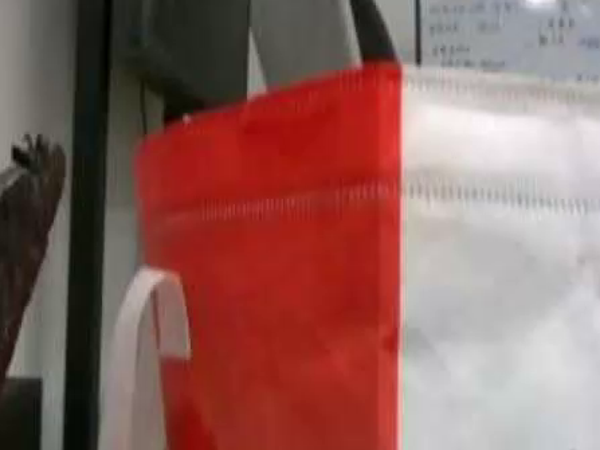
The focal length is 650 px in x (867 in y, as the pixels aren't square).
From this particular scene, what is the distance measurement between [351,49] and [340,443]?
1558mm

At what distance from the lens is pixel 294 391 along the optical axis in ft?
0.616

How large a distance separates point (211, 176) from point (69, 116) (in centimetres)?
90.8

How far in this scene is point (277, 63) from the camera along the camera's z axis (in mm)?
1972

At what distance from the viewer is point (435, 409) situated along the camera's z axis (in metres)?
0.170

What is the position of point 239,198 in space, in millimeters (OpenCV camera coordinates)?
(-19, -7, 208)

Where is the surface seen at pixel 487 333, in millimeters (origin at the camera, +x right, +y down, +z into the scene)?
(49, 21, 172)

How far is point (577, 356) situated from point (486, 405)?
26 mm

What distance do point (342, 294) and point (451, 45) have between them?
266.0 centimetres

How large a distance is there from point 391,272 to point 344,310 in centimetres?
1.6

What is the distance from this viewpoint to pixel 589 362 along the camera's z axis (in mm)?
172

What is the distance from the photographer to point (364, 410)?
0.568ft

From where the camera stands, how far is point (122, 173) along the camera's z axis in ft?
3.471

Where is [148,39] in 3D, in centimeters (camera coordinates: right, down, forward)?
(-18.4, -16.9, 77.5)

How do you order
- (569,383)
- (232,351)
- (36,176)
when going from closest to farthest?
(36,176), (569,383), (232,351)

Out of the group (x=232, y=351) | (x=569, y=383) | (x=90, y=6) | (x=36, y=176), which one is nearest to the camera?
(x=36, y=176)

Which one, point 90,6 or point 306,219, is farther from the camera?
point 90,6

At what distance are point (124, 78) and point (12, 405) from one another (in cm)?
43.9

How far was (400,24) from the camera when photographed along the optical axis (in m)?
2.828

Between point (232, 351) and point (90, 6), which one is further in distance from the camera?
point (90, 6)

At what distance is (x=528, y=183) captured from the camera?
0.178 metres

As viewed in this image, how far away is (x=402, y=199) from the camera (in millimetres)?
174

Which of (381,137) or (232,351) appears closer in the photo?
(381,137)
